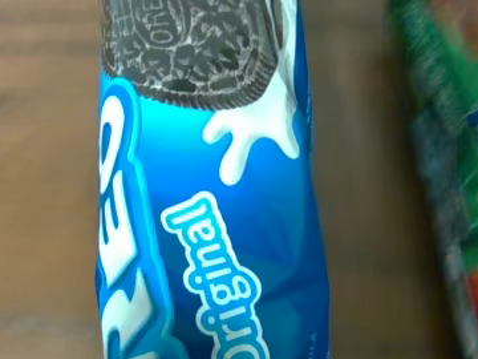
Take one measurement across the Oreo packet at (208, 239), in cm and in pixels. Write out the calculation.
Physical span ≈ 3.9 cm
Opposite edges: (98, 243), (320, 235)
Span in pixels = √((320 − 98)² + (243 − 235)²) = 222 px
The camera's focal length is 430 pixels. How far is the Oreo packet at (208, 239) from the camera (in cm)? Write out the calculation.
Depth = focal length × physical span / span in pixels = 430 × 3.9 / 222 = 7.6 cm
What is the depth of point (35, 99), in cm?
11.8
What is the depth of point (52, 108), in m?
0.117
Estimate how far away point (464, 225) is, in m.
0.090
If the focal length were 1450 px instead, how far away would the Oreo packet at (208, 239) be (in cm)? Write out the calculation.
Depth = focal length × physical span / span in pixels = 1450 × 3.9 / 222 = 25.5 cm
